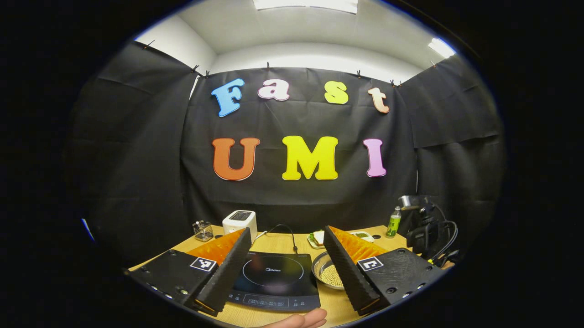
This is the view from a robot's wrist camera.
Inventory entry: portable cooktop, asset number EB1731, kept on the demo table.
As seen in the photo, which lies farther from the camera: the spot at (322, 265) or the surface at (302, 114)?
the surface at (302, 114)
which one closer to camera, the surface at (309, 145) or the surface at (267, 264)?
the surface at (267, 264)
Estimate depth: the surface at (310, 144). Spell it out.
eight hundred eighty-four millimetres
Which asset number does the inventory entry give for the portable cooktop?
The portable cooktop's asset number is EB1731.
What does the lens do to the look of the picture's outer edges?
The wide fisheye view is surrounded by a black border, with the scene curving near the edges.
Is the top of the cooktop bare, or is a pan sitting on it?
Bare, no pan on it
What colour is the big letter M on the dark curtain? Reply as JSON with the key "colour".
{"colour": "yellow"}
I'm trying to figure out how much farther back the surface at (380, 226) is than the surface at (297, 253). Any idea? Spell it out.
two hundred twenty-two millimetres
